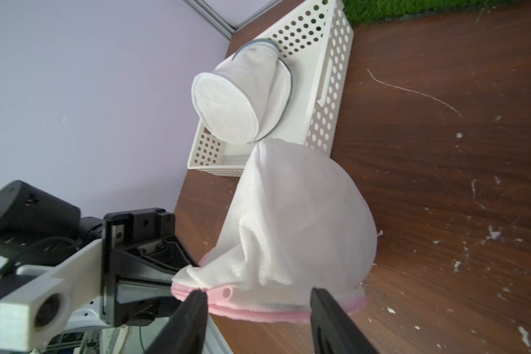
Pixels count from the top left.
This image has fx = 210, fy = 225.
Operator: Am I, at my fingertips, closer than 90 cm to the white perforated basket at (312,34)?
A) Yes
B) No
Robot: A)
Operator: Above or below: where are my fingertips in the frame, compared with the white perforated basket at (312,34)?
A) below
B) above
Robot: A)
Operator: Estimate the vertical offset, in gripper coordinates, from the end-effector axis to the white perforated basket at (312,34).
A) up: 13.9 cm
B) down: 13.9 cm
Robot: A)
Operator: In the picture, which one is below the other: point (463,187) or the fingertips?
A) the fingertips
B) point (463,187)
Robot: A)
